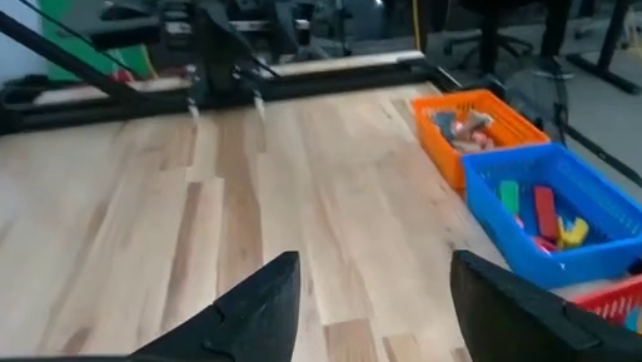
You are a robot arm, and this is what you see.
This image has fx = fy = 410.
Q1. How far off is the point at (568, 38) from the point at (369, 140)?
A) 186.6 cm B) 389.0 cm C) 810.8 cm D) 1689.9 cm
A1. B

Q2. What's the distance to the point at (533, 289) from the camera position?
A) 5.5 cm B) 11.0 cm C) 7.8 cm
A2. C

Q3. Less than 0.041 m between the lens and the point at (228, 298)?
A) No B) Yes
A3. A

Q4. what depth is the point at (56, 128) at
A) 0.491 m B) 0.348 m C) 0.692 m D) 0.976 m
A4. C

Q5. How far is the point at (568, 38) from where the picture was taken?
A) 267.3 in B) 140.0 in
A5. B

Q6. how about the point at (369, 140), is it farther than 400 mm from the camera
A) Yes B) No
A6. A

